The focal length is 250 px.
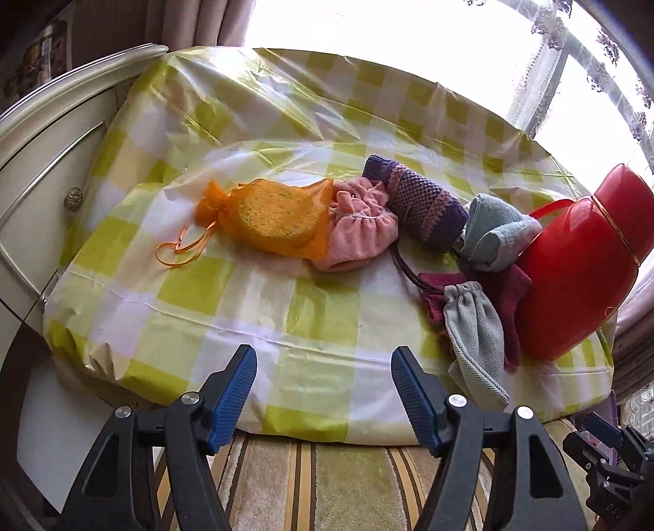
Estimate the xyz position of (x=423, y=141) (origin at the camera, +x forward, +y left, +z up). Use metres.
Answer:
(0.447, -0.216, 0.299)

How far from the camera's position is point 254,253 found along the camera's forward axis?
0.223 metres

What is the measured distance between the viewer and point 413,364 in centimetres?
9.3

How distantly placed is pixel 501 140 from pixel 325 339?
636 mm

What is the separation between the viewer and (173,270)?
0.196 m

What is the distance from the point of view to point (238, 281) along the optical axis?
0.667 ft

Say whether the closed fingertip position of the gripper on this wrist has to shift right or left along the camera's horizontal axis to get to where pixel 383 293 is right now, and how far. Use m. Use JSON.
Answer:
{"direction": "right", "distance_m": 0.055}

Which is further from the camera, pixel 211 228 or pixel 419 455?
pixel 211 228

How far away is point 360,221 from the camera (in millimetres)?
211

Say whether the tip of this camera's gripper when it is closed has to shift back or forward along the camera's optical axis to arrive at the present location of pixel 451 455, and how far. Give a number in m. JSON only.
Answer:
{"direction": "back", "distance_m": 0.082}

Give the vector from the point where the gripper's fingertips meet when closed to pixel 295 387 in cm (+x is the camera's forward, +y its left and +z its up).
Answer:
(3.1, 1.8, -3.8)

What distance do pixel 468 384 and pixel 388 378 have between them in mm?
62

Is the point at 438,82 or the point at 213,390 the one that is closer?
the point at 213,390

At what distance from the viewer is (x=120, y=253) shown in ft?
0.544

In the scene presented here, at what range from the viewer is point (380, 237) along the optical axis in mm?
212

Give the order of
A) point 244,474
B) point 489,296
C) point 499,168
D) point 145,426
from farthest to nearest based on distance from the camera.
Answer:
point 499,168, point 489,296, point 244,474, point 145,426

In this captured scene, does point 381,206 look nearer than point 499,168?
Yes

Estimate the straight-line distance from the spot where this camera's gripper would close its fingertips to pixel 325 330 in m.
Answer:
0.060

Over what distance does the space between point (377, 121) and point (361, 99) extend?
0.060 m

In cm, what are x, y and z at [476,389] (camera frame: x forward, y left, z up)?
(13.9, -10.7, -7.5)

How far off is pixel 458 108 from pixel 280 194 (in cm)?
50.0

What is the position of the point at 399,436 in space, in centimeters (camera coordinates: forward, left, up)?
(15.0, -5.6, -11.1)

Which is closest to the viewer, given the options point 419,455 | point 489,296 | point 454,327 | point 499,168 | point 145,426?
point 145,426

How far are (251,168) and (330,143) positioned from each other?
179mm

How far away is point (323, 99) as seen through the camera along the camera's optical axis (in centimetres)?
40.7

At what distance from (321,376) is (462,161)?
1.749 feet

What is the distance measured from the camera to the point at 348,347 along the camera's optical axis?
0.608ft
